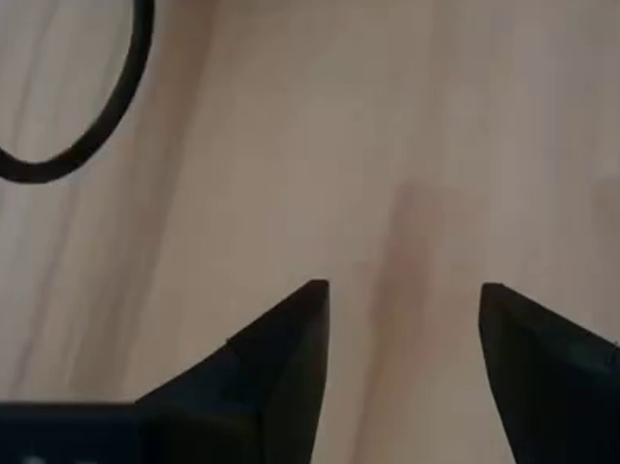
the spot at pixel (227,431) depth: 1.9 in
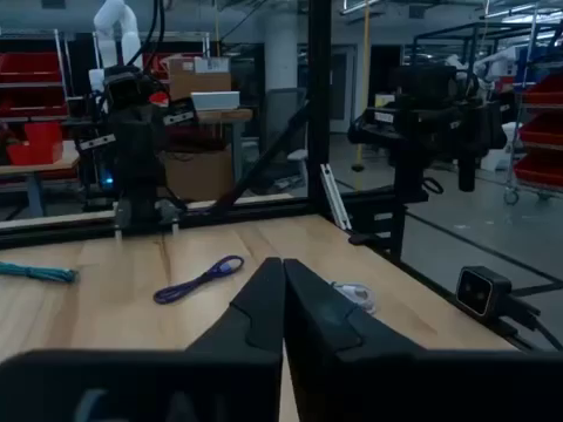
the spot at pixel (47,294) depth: 19.5 in
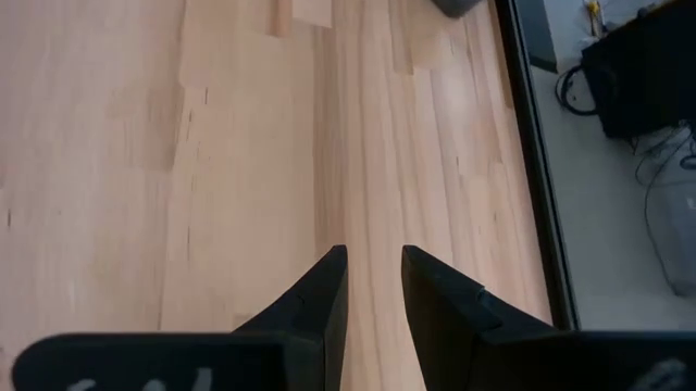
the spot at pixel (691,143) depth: 89.7 in
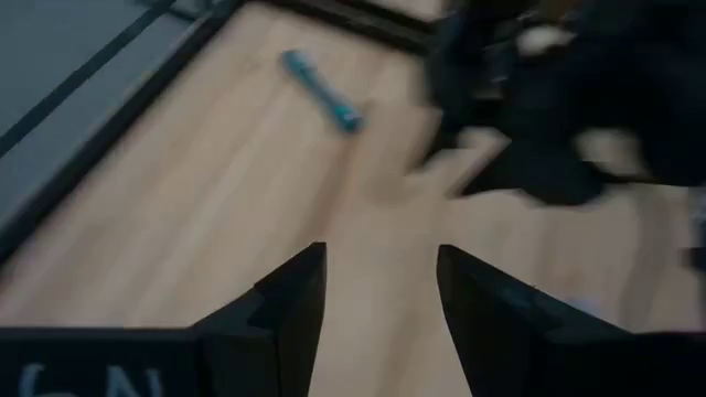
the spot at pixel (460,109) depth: 10.0 in
